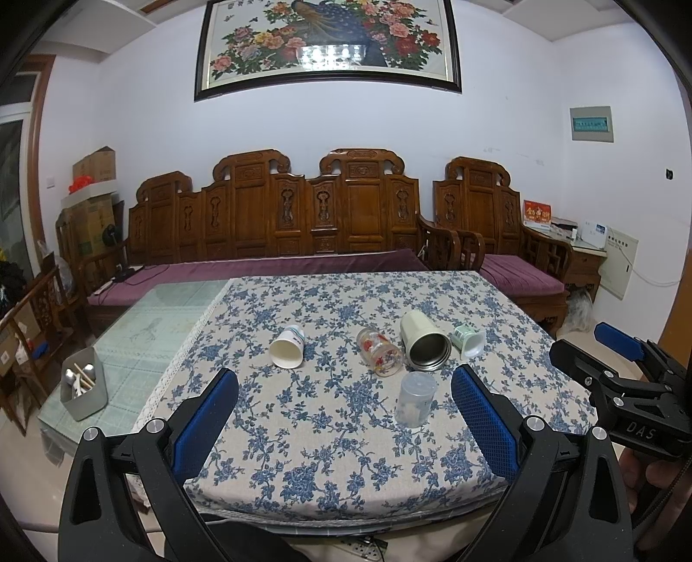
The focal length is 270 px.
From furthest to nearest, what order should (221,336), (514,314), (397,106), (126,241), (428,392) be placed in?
(126,241) → (397,106) → (514,314) → (221,336) → (428,392)

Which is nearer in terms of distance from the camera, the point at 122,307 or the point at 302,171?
the point at 122,307

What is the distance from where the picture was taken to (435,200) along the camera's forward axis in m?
1.586

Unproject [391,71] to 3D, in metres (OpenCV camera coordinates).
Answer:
(0.298, -1.433, 1.256)

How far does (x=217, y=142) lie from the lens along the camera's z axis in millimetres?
1406

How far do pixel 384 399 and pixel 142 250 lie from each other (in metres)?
1.988

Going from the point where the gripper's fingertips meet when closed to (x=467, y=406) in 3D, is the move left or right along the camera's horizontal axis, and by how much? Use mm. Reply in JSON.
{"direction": "right", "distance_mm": 52}

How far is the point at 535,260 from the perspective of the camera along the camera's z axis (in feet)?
4.707

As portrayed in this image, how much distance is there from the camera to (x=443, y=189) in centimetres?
155.9

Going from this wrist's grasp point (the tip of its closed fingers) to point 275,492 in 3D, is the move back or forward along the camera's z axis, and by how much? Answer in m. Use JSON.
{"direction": "forward", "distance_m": 0.151}

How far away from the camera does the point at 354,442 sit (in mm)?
369

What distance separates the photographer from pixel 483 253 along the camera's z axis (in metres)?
1.070

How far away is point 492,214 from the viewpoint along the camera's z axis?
1585 mm

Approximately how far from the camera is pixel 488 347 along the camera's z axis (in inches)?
22.45

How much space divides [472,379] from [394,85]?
72.88 inches

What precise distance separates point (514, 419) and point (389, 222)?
160.5 centimetres

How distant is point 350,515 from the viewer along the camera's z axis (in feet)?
0.914

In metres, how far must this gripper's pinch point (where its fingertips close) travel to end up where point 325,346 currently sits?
0.477

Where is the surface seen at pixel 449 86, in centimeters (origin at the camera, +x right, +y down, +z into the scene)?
(69.7, -139.3, 128.4)

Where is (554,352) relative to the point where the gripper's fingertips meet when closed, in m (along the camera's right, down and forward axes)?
(0.137, 0.004, 0.001)

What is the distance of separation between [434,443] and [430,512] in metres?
0.123

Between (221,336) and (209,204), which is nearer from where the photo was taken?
(221,336)

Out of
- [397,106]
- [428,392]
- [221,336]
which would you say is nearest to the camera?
[428,392]

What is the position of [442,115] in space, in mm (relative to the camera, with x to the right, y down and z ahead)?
(643, -1182, 1387)

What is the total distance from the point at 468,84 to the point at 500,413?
208.7cm

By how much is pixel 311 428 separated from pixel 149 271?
1655mm
